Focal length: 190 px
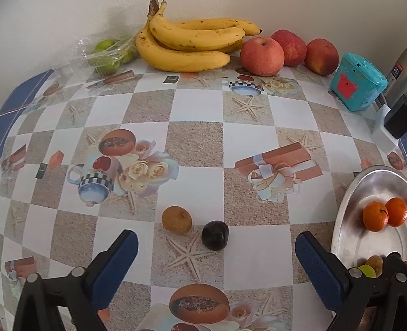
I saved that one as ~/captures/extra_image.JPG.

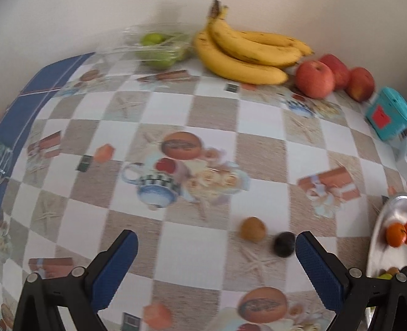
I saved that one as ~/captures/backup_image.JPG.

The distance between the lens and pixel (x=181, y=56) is thirty-one centimetres.
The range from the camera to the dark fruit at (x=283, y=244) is sixteen centimetres.
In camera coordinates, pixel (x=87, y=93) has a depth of twenty-nine centimetres.
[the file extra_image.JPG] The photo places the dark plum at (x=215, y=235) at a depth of fifteen centimetres.
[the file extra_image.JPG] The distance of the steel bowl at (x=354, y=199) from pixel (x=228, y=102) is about twenty-one centimetres.
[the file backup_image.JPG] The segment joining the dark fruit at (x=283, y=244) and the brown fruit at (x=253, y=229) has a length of three centimetres.
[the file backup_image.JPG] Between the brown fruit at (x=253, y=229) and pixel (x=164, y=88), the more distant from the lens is pixel (x=164, y=88).
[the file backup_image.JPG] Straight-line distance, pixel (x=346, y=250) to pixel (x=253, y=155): seventeen centimetres.
